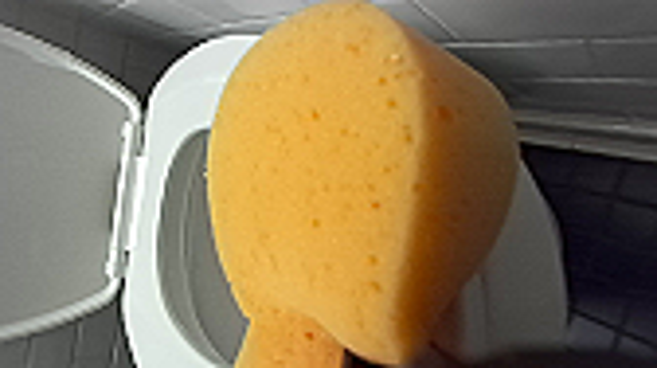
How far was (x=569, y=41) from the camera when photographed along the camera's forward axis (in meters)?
0.211

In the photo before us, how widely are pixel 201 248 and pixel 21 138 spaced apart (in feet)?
0.824

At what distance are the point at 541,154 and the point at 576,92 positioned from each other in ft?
0.777

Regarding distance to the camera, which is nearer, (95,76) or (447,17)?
(447,17)

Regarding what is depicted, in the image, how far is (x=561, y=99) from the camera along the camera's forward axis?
33.0cm

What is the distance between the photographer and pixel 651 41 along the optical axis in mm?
187

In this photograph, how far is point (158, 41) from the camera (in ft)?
1.974

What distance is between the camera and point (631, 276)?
42.7 centimetres

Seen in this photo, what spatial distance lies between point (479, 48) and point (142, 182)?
40.1 centimetres

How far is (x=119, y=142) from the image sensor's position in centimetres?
45.0

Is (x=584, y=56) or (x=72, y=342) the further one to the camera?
(x=72, y=342)

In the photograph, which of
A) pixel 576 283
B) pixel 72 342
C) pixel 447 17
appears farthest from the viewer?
pixel 72 342

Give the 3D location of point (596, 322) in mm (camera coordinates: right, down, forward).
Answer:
(366, 179, 447)

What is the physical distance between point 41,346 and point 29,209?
0.450 metres

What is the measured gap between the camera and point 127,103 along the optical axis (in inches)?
17.44

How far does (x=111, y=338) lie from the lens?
78.2 centimetres

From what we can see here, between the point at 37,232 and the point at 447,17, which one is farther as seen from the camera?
the point at 37,232

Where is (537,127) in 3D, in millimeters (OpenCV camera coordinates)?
(292, -80, 454)

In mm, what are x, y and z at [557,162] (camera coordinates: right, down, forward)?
(344, -36, 490)

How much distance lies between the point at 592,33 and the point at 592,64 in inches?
2.01

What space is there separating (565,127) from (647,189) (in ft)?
0.431

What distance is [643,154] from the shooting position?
1.362 feet

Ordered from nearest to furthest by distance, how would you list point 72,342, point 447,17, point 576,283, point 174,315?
point 447,17 → point 174,315 → point 576,283 → point 72,342
